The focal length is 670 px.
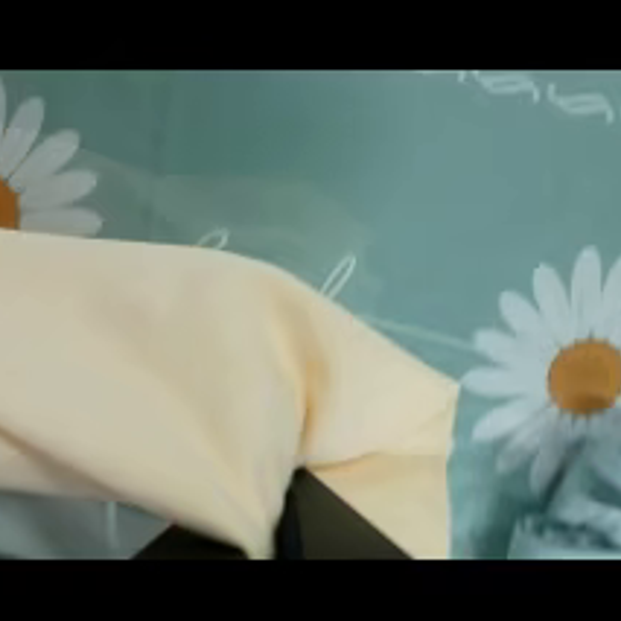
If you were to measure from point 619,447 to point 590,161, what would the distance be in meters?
0.150

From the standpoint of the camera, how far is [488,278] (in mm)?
350

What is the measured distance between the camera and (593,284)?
0.353 m

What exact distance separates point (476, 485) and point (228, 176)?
0.707 feet

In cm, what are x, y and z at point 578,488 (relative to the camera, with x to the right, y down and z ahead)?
(14.4, 9.6, 36.8)

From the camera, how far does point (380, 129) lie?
333mm

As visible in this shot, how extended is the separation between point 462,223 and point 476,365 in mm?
75

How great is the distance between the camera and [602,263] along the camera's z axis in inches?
13.81

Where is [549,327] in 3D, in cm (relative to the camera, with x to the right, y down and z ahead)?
(12.3, 0.9, 35.7)

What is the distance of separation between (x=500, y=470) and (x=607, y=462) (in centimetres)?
5.5

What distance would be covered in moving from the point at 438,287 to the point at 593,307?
0.262 feet

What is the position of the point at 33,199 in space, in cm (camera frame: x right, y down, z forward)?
(-13.9, -5.6, 33.2)

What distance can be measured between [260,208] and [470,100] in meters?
0.112

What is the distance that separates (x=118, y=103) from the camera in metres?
0.324

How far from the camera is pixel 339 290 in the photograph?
13.78 inches

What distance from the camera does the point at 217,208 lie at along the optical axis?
0.338 m

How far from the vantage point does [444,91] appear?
0.330 m

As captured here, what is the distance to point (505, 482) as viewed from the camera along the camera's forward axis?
37.6 cm
